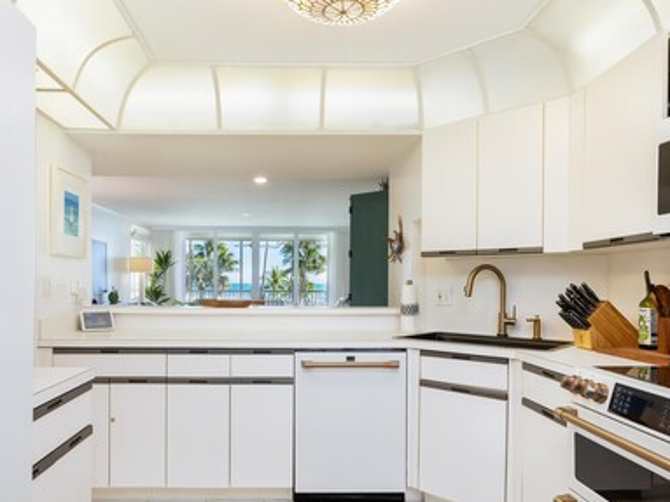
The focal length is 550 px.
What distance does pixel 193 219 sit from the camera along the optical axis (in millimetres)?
10412

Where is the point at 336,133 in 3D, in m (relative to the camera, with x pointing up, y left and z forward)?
(0.69, -0.01, 3.30)

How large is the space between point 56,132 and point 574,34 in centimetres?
278

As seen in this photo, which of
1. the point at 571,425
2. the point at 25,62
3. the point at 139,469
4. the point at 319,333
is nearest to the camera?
the point at 25,62

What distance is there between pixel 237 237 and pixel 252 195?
4751mm

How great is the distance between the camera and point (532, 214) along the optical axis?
9.08 feet

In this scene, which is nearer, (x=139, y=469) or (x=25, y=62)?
(x=25, y=62)

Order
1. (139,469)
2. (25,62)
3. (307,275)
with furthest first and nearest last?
(307,275)
(139,469)
(25,62)

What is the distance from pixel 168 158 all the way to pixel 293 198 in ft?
13.0

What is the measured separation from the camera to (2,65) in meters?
1.00

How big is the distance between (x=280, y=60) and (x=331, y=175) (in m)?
1.51

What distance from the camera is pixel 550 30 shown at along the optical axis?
2710 mm

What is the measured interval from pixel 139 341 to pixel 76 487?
1.27 meters

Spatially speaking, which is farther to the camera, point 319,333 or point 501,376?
point 319,333

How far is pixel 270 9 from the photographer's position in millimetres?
2507

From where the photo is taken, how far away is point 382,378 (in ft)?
9.52

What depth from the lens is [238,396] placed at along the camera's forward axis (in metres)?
2.89

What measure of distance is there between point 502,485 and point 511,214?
1.31 meters

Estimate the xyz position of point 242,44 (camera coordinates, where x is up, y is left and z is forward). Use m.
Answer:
(1.05, 0.48, 2.85)

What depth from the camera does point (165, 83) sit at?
3.22 m

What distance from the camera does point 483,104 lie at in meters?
3.12

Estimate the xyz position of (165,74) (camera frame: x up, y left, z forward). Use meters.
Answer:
(1.01, 0.98, 3.20)

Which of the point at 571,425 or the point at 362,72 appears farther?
the point at 362,72
